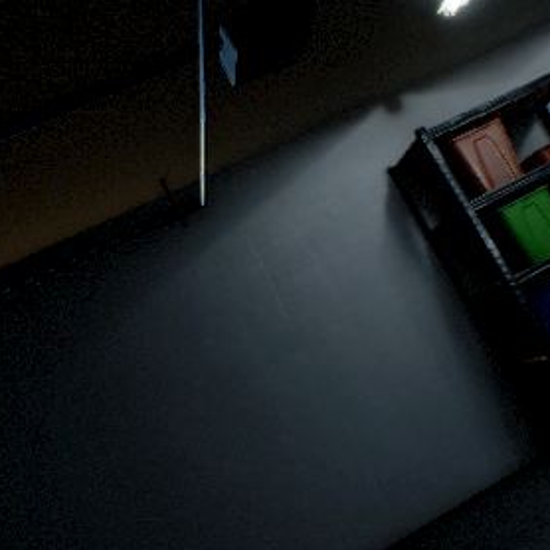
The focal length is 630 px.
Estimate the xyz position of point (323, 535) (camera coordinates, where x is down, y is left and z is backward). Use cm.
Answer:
(149, -27, -364)

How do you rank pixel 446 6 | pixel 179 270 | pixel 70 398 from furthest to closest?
1. pixel 179 270
2. pixel 70 398
3. pixel 446 6

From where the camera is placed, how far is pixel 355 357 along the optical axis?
3.88 metres

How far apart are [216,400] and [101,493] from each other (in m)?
0.82

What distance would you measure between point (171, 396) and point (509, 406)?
2.06m

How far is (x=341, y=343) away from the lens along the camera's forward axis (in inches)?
153

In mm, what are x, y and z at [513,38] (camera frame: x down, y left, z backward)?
(-1667, -1676, -4484)

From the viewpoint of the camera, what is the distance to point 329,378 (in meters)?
3.83

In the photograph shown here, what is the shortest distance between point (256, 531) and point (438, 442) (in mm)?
1195

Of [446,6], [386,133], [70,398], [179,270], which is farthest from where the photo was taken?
[386,133]

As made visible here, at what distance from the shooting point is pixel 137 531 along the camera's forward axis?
3534 mm

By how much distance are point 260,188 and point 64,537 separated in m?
2.33

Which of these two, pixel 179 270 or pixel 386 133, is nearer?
pixel 179 270

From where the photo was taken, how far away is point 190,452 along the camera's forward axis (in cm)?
365

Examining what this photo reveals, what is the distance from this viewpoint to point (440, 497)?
3.75 metres

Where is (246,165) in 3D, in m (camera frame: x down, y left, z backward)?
(-0.71, 0.19, -4.07)

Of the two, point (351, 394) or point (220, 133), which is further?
point (351, 394)

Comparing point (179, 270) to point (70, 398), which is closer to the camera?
point (70, 398)

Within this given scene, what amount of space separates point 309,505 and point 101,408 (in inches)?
52.1

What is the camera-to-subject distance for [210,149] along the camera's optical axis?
365 centimetres

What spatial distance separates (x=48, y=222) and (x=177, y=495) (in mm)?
1698

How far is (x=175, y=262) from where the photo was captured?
3.89 metres

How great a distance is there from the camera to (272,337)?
3.85m
